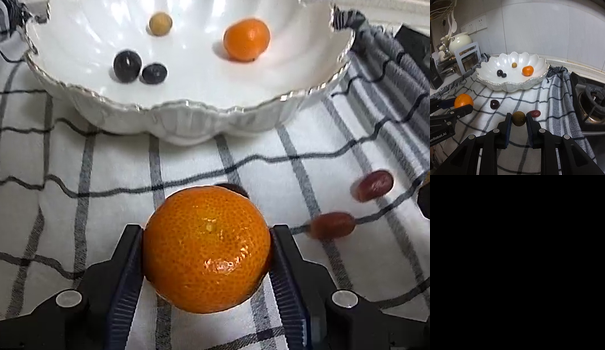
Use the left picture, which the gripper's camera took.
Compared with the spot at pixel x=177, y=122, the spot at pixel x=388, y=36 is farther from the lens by 12.1 cm.
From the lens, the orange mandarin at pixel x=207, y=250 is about 10.2 cm away.
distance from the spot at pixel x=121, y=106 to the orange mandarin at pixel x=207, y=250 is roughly 12.5 cm
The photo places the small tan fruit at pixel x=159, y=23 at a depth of 35.1 cm.
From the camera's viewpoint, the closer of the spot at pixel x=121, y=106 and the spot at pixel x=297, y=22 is the spot at pixel x=121, y=106.
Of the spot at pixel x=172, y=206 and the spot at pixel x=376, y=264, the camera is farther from the spot at pixel x=376, y=264.
